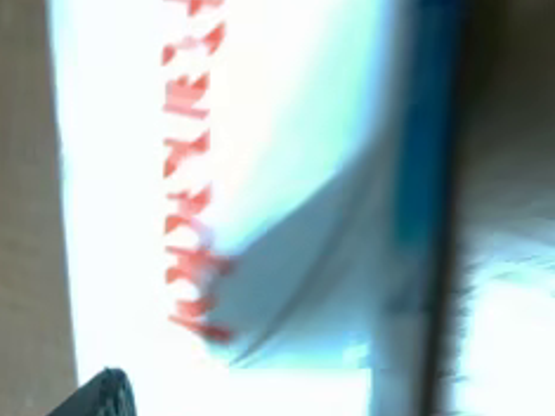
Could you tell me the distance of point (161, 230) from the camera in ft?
0.331

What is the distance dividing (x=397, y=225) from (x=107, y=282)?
0.042m

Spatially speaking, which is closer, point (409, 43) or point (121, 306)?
point (409, 43)

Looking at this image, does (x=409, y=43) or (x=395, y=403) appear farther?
(x=395, y=403)

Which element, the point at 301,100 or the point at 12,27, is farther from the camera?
the point at 12,27

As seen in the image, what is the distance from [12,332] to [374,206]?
0.113m

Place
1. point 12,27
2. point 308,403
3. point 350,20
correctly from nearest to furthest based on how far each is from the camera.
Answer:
1. point 350,20
2. point 308,403
3. point 12,27

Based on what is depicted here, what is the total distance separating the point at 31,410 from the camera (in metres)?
0.182

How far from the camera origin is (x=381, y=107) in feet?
0.275

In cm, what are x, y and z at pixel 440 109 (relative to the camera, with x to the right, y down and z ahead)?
(2.1, -1.3, 9.6)

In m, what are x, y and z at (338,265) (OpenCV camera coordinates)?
(0.008, 0.007, 0.093)

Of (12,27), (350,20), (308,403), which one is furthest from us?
(12,27)

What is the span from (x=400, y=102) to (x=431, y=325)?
43 mm

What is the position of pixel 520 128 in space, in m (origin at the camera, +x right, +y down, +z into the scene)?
(0.031, -0.010, 0.096)

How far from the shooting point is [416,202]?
3.81 inches

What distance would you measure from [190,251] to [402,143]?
0.031 metres

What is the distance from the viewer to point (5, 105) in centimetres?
14.9

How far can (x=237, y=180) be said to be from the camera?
9.2 cm

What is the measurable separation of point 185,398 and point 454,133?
0.169 feet

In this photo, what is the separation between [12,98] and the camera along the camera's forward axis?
0.146 m

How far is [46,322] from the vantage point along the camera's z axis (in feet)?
0.546

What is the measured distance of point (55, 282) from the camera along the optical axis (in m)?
0.160

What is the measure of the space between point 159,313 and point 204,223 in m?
0.017
